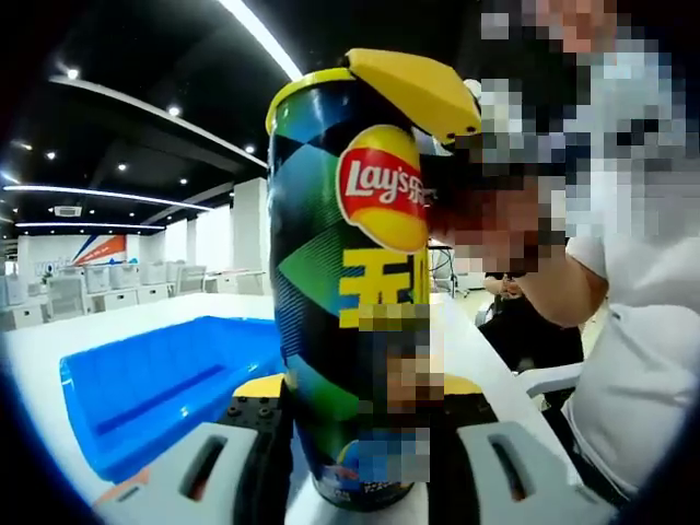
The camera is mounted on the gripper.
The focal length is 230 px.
### Estimate depth: point <233, 121>.
(A) 232 centimetres (B) 431 centimetres
A

### Quick one: point <462, 329> or point <304, 461>, which is farther out from the camera?
(A) point <462, 329> (B) point <304, 461>
A

### What distance is there between point <304, 461> and point <462, 329>?
(A) 67 centimetres (B) 34 centimetres (C) 133 centimetres (D) 17 centimetres
B

### Which is closer: point <198, 261>, point <183, 286>?
(A) point <183, 286> (B) point <198, 261>
A

